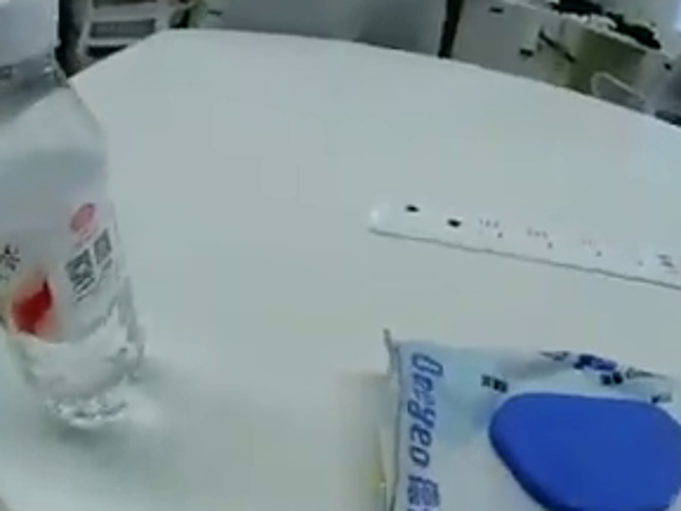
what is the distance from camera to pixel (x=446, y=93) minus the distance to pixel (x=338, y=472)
460 mm

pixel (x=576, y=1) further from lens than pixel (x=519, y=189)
yes

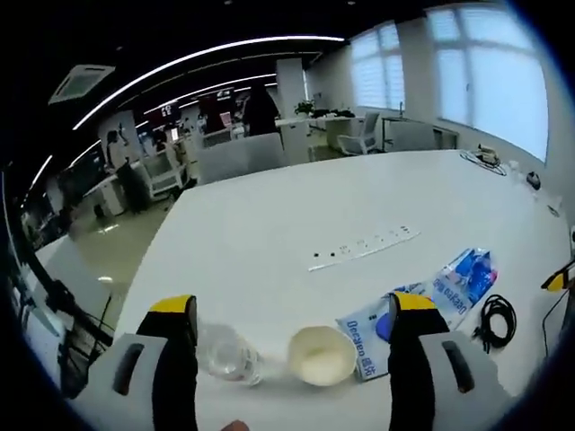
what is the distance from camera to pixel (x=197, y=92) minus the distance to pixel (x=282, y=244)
3490 mm

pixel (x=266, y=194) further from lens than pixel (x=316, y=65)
no

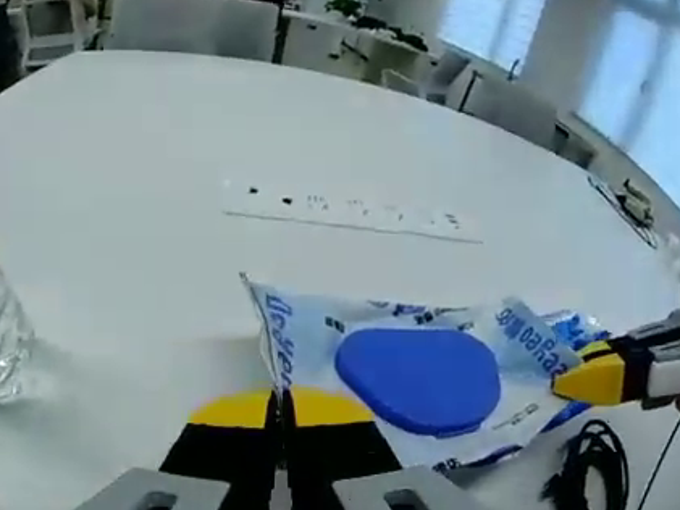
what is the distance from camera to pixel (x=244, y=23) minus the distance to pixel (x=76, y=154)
461 mm

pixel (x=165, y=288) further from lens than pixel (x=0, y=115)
no

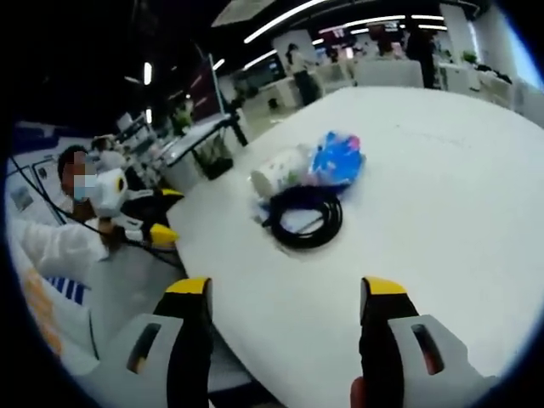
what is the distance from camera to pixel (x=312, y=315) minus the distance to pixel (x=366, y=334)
118 mm

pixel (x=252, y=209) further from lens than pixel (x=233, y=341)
yes

